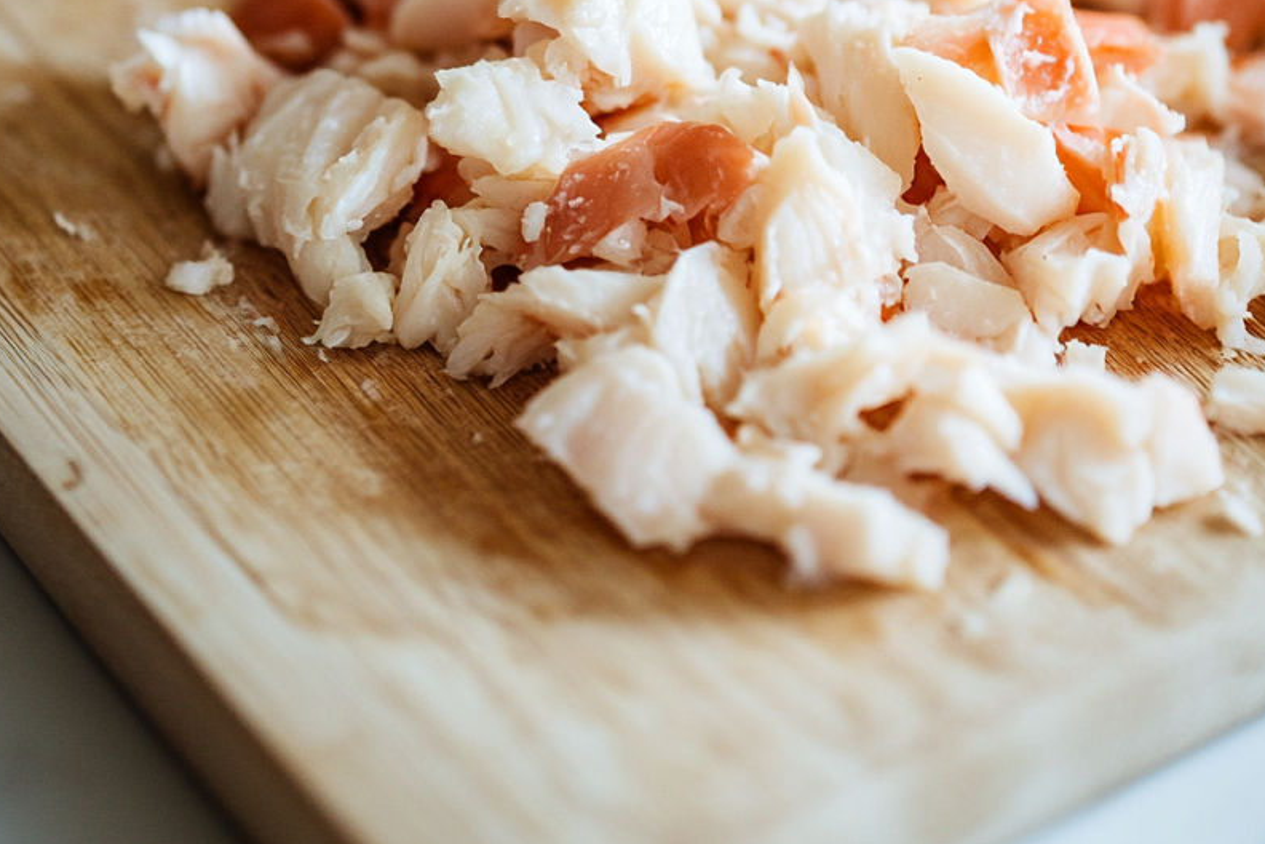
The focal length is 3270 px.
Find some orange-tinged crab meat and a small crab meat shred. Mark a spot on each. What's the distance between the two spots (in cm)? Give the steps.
Orange-tinged crab meat: pixel (646, 186), depth ~ 36.0 cm
Small crab meat shred: pixel (195, 82), depth ~ 38.5 cm
Gap in the image plane ~ 5.5 cm
Depth gap = 38.5 - 36.0 = 2.5 cm
Total distance = sqrt(gap in the image plane**2 + depth gap**2) = sqrt(5.5**2 + 2.5**2) = 6.0 cm
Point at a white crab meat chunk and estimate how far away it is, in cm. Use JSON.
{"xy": [323, 186], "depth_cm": 36.9}
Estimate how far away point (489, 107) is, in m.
0.366
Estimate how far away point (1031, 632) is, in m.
0.332
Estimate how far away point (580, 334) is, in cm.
35.4
